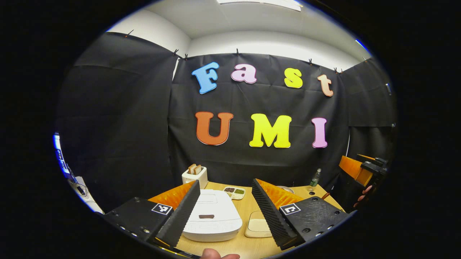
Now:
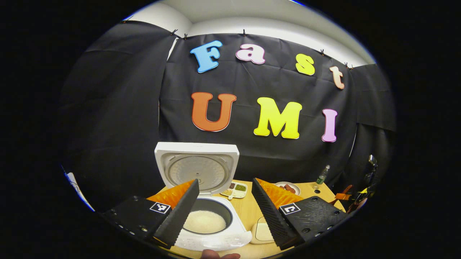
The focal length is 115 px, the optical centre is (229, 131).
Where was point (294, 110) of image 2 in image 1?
[284, 123]
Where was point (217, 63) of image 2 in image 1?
[216, 84]
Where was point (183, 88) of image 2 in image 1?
[188, 108]
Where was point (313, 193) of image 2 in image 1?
[309, 195]
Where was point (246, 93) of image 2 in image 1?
[241, 111]
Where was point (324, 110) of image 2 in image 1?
[313, 120]
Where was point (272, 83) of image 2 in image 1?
[263, 100]
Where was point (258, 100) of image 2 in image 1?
[252, 116]
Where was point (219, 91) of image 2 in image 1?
[218, 110]
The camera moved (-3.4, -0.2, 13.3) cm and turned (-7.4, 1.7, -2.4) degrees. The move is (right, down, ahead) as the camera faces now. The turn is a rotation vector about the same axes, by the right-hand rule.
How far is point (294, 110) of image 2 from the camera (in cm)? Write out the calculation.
Match in image 1: (284, 123)
Lens distortion: too large to triangulate
Depth ~ 68.1 cm
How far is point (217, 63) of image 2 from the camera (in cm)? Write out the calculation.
Match in image 1: (216, 84)
Lens distortion: too large to triangulate
Depth ~ 68.8 cm
